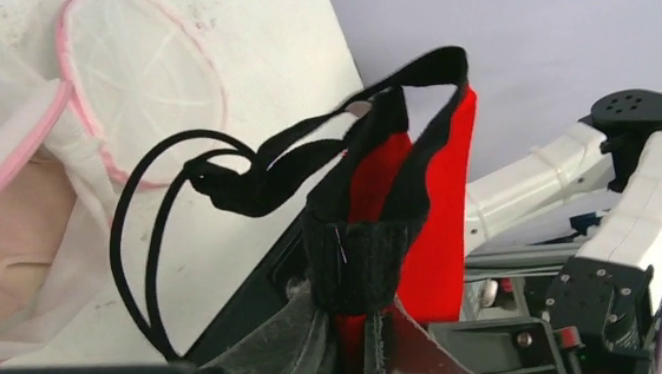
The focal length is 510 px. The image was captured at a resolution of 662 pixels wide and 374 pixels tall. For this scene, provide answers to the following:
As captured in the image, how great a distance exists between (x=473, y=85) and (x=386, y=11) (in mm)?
162

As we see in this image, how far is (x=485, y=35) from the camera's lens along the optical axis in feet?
2.266

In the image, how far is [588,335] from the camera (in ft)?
1.004

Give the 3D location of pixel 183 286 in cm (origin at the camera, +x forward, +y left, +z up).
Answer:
(43.2, 12.2, -8.3)

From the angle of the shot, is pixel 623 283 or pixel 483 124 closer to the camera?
pixel 623 283

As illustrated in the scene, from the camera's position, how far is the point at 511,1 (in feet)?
2.148

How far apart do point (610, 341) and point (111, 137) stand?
38.0 cm

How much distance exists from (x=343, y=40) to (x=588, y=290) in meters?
0.499

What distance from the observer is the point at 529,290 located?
0.649 metres

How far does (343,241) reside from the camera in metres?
0.098

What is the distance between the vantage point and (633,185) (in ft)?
1.357

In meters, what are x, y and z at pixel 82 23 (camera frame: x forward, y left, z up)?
(0.391, 0.179, 0.118)

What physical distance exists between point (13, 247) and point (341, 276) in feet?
0.871

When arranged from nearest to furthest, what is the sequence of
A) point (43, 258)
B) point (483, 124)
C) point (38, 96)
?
point (38, 96) → point (43, 258) → point (483, 124)

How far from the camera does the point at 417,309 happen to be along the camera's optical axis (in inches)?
6.23

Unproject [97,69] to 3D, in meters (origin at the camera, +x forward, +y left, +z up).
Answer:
(0.396, 0.171, 0.086)

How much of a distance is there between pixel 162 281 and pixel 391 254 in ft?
1.157

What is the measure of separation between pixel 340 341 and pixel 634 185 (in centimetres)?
40.4

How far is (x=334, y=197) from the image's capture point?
0.116 metres

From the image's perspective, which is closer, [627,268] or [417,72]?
[417,72]

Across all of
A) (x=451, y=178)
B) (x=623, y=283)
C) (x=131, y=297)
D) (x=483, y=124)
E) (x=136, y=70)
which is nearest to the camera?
(x=451, y=178)

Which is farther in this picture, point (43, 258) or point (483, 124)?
point (483, 124)

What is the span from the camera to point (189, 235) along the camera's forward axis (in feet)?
1.466
